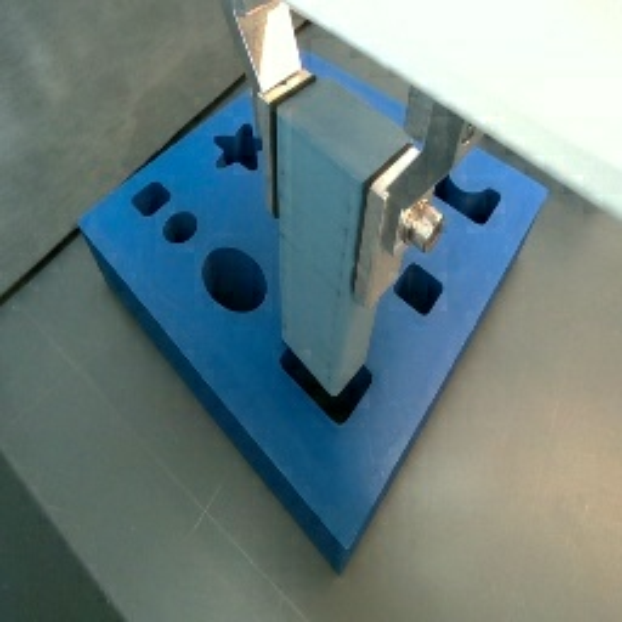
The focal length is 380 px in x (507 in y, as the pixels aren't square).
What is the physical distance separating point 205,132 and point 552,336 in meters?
0.28

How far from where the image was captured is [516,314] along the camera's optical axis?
10.72 inches

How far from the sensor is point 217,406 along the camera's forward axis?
20.8 centimetres

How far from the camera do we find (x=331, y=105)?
0.414ft

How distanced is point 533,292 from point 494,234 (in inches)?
2.73

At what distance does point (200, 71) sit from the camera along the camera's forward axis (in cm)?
38.6

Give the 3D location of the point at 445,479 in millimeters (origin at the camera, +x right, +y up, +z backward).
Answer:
(83, -72, -220)

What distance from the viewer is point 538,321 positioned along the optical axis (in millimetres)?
269

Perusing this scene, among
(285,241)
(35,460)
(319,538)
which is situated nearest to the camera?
(285,241)

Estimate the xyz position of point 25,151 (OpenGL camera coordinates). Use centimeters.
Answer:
(-21.7, 9.5, -29.3)

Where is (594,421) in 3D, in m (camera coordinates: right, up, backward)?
(0.181, -0.050, -0.235)

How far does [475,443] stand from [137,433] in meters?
0.21

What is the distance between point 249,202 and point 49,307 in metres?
0.16

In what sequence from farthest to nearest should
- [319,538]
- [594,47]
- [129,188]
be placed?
[129,188], [319,538], [594,47]

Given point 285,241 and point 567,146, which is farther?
point 285,241

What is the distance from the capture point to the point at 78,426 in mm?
239

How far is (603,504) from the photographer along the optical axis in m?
0.21

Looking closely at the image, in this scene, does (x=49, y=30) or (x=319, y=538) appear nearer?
(x=319, y=538)

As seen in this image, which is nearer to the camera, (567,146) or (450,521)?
(567,146)

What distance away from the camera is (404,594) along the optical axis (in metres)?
0.19

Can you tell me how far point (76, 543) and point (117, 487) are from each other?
0.093ft

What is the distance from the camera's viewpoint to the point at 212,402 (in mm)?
211

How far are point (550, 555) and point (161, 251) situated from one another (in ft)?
0.84
